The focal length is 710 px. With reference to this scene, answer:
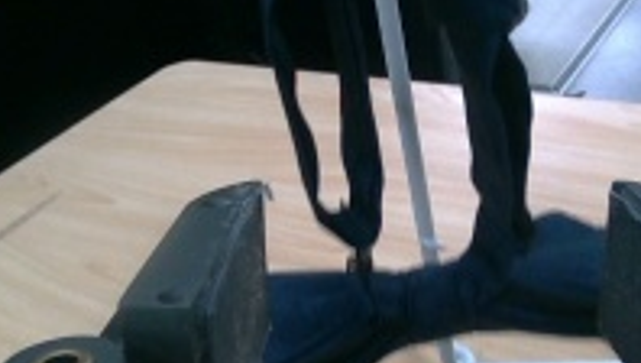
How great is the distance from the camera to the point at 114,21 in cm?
139.9

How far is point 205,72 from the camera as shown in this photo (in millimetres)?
625

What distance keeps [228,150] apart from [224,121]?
0.044m

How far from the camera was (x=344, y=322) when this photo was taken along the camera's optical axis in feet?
0.550

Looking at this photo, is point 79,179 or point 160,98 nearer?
point 79,179

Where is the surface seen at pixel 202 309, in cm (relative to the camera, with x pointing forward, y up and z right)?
(7.2, -1.3, -1.2)

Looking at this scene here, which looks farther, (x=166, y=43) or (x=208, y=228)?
(x=166, y=43)

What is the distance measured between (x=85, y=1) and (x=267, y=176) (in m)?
1.021

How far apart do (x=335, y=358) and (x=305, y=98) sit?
15.28 inches

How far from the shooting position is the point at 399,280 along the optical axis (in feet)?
0.563

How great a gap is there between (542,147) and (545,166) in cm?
2.1

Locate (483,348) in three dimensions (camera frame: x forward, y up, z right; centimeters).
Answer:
(29.7, -7.2, 7.1)

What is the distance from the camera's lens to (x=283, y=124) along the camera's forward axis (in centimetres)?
51.2

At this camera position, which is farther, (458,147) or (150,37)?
(150,37)

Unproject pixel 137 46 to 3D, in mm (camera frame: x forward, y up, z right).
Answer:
(1457, 269, -363)

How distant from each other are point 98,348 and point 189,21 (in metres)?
1.550

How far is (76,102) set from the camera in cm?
136.0

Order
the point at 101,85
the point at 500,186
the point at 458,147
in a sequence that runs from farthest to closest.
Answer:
1. the point at 101,85
2. the point at 458,147
3. the point at 500,186

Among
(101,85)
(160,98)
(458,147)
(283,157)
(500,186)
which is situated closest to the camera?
(500,186)

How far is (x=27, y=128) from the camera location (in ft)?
4.211

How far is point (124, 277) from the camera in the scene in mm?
400

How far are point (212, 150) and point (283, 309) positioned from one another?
0.345 m

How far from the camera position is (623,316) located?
0.093m
